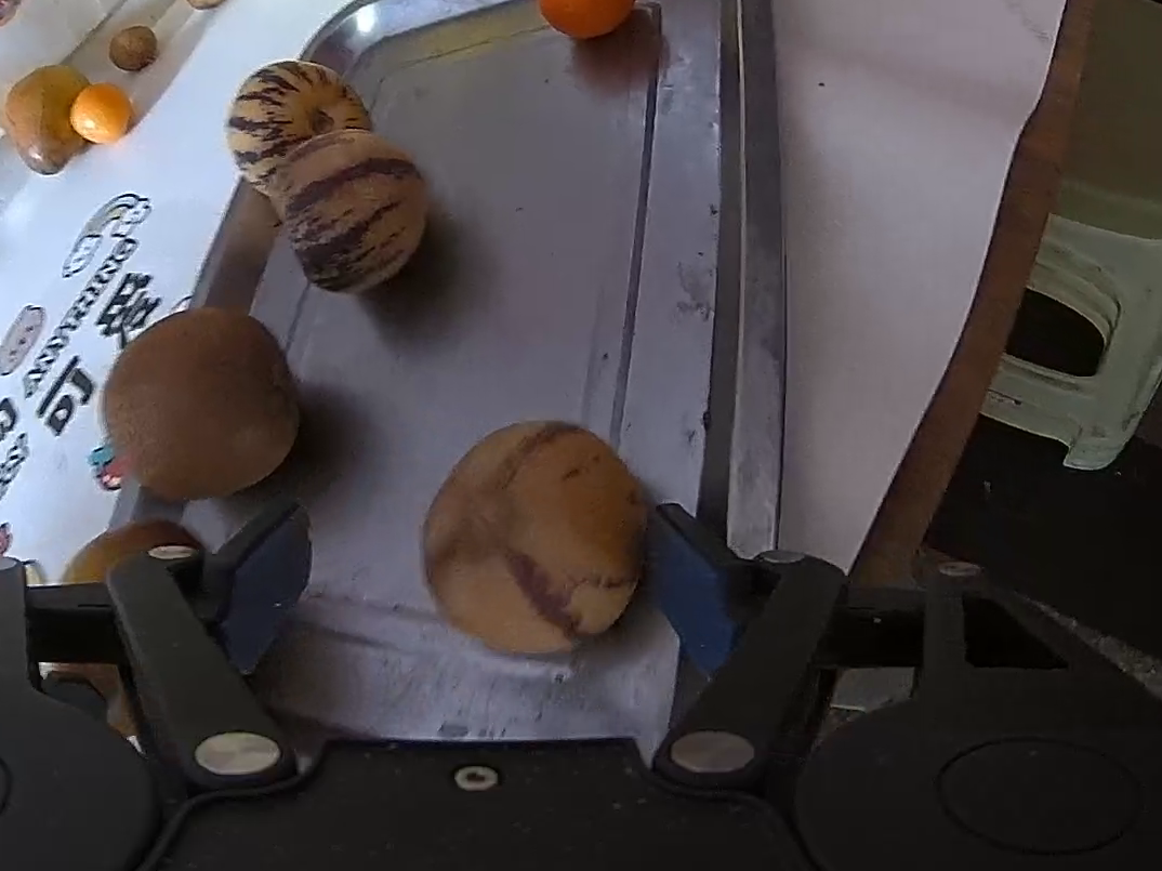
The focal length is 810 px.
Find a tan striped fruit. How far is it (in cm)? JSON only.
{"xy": [533, 533], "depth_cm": 15.3}
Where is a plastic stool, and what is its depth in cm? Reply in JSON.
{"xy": [1118, 252], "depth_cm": 50.3}
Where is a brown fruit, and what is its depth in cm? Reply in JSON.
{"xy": [203, 404], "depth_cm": 21.5}
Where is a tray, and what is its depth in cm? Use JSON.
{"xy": [755, 231], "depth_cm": 19.4}
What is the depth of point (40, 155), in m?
0.399
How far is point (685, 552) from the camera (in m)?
0.110
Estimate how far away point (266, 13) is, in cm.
40.4
